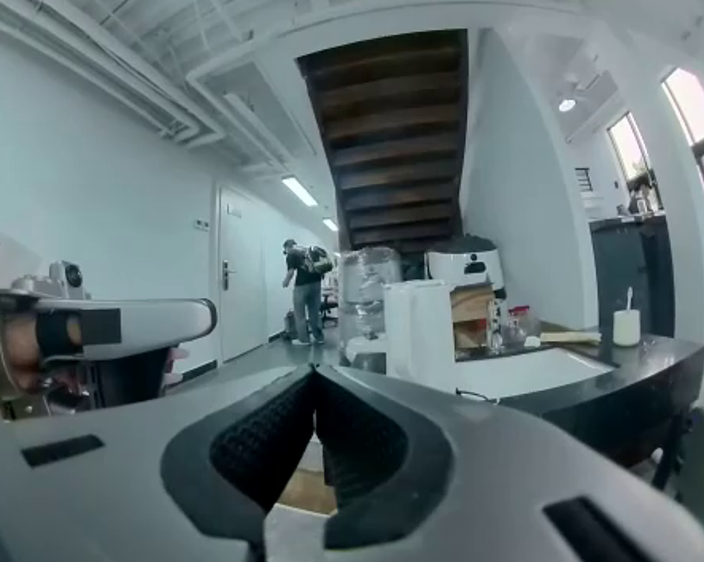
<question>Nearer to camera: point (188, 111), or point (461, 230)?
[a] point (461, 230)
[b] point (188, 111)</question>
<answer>b</answer>
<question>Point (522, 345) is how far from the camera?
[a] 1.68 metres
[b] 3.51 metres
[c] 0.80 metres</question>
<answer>c</answer>
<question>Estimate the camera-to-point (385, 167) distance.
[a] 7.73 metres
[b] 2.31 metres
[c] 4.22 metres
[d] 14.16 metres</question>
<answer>b</answer>
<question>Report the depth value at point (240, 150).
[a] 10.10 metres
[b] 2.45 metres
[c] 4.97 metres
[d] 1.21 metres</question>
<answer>b</answer>
